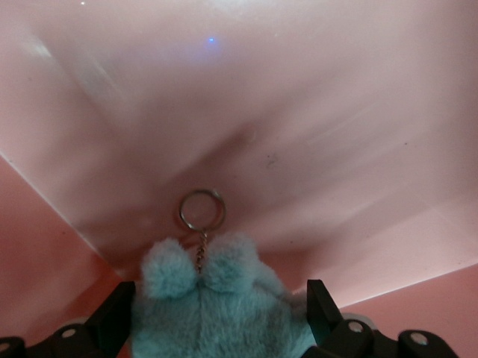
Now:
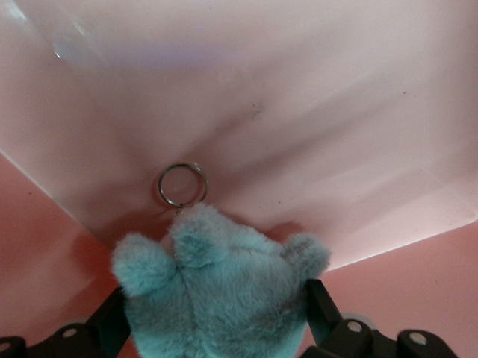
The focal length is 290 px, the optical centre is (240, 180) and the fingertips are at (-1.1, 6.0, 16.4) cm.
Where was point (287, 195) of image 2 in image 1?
[298, 235]
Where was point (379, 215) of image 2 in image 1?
[388, 254]
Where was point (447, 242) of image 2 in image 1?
[457, 280]
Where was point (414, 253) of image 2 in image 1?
[425, 291]
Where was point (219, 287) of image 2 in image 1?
[231, 318]
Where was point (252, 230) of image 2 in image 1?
[273, 272]
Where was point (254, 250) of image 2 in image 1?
[270, 293]
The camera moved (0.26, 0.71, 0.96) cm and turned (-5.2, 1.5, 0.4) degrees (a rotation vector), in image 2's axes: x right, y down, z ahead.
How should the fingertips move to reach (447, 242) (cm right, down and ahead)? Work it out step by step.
Match in image 1: (457, 280)
Lens distortion: small
With the camera's turn undone = (457, 280) rotated by (5.2, -1.5, -0.4) degrees = (441, 248)
Parallax in x = 441 − 447 = -6 px, too small to triangulate
Depth ≈ 18.6 cm
Right of the camera = (x − centre x) × depth / focal length = (447 − 240) × 18.6 / 290 = 13.3 cm
Down from the camera = (y − centre y) × depth / focal length = (242 − 180) × 18.6 / 290 = 4.0 cm
Offset = (right, down, depth) − fingertips = (13.3, 4.0, 18.6) − (-1.1, 6.0, 16.4) = (14.4, -2.0, 2.2) cm
Would closing now pinch that exact spot? no
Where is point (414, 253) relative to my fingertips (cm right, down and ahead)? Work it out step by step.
Match in image 1: (425, 291)
Lens distortion: small
With the camera's turn undone = (425, 291) rotated by (5.2, -1.5, -0.4) degrees = (410, 259)
Parallax in y = 259 − 253 = 6 px, too small to triangulate
Depth ≈ 19.0 cm
Right of the camera ≈ 11.5 cm
Down from the camera ≈ 4.9 cm
Offset = (right, down, depth) − fingertips = (11.5, 4.9, 19.0) − (-1.1, 6.0, 16.4) = (12.6, -1.1, 2.6) cm
Would closing now pinch that exact spot? no
